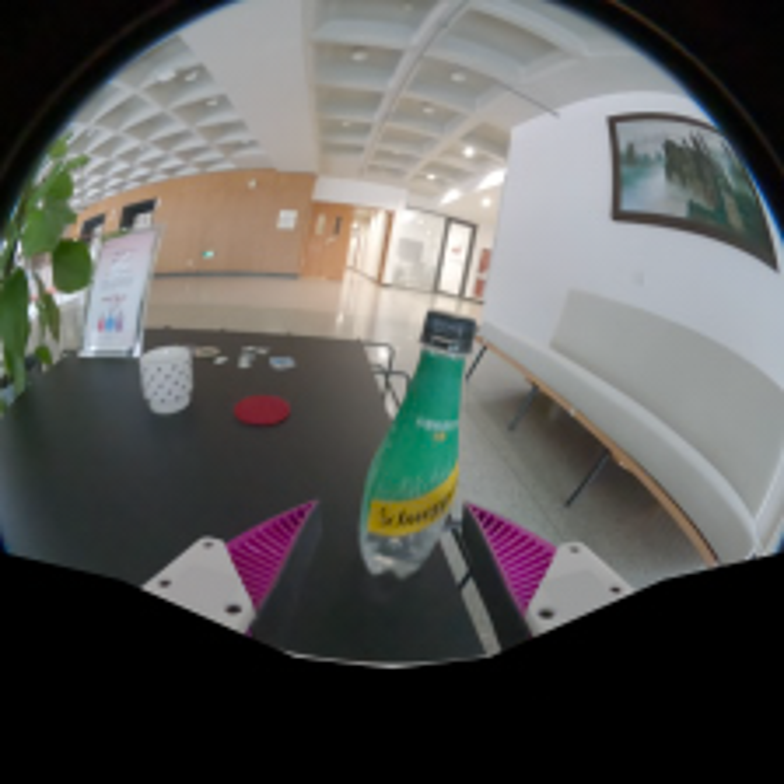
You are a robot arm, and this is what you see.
I'm about to grab the green plastic bottle. How wide is it in centimeters?
About 4.7 centimetres.

Estimate the real-world distance between the white cup at column 166, row 379 and the dark table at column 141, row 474. Give it in centimeters.
About 15.3 centimetres.

Which object, the dark table or the white cup, has more distance to the camera?
The white cup.

how far is the red coaster at column 260, row 411 from the green plastic bottle at column 421, row 449 in real life
Give it in centimeters.
About 34.2 centimetres.

What's the camera depth reading for the green plastic bottle in centimeters?
About 18.3 centimetres.

